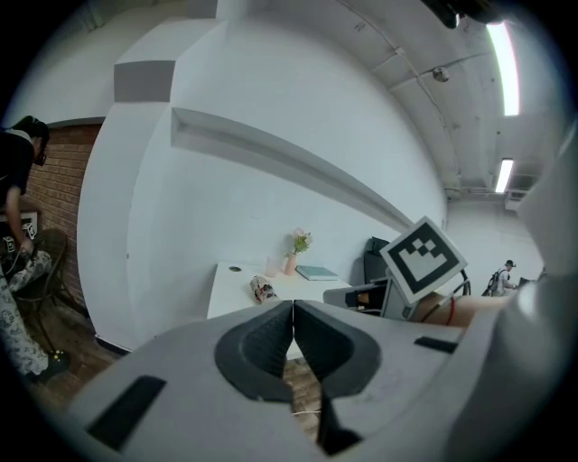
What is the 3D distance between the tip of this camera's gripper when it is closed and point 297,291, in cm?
56.7

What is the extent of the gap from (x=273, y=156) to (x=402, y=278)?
2.937ft

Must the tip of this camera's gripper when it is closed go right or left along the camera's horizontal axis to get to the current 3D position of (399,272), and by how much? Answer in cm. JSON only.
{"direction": "right", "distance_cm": 9.8}

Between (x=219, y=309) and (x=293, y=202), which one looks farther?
(x=293, y=202)

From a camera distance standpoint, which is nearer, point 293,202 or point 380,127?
point 293,202

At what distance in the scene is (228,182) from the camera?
0.72 metres

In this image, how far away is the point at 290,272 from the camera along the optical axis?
2.640 feet

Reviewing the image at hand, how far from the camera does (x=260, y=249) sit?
0.84 m

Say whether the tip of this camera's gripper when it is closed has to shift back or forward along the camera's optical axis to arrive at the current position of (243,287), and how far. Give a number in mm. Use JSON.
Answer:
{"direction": "forward", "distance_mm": 421}

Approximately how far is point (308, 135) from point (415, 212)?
1833 mm

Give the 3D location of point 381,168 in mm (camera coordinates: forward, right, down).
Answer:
(1039, 832, -567)

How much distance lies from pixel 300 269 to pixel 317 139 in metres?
0.84

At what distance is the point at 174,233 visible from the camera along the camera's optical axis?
62.7cm

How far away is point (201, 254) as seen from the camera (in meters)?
0.70

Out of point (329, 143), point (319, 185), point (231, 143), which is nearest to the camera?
point (231, 143)

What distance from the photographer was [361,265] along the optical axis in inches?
49.88

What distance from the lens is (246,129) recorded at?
0.61 m

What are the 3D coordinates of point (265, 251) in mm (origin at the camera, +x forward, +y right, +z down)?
(851, -157, 133)

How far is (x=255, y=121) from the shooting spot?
58.4 cm

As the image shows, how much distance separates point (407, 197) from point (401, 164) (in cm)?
39.7

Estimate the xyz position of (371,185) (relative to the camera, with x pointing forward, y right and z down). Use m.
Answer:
(0.982, 0.664, -0.367)

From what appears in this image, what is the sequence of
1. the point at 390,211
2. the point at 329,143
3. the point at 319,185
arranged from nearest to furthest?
the point at 329,143
the point at 319,185
the point at 390,211

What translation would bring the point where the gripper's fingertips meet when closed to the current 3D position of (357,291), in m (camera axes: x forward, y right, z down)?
(0.052, 0.081, 0.027)

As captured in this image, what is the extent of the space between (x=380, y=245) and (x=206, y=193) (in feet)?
4.95

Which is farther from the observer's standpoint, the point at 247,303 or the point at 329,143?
the point at 329,143

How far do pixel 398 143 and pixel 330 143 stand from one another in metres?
1.19

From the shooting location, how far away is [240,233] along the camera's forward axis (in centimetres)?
77.9
